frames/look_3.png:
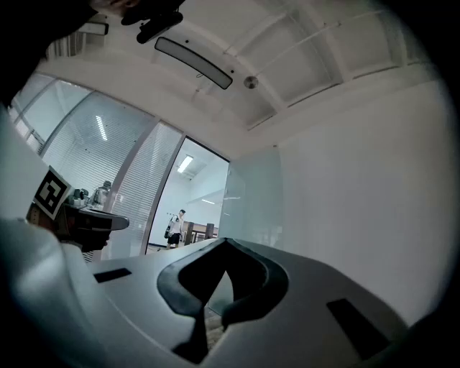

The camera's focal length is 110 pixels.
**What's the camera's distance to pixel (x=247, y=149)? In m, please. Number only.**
2.43

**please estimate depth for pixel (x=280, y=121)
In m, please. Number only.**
2.03

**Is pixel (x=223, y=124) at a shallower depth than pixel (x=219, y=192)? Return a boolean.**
True

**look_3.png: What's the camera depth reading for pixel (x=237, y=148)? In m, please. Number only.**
2.18

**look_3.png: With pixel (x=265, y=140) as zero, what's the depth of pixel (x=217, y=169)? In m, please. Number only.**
1.25

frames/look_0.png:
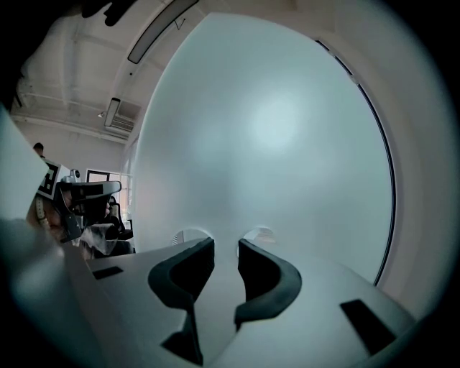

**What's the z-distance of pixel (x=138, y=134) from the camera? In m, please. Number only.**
2.09

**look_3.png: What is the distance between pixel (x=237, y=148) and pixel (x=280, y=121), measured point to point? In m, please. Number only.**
1.15

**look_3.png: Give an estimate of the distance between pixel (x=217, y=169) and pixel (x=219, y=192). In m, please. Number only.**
0.83

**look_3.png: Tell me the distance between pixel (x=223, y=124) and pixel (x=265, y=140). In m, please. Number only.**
0.97

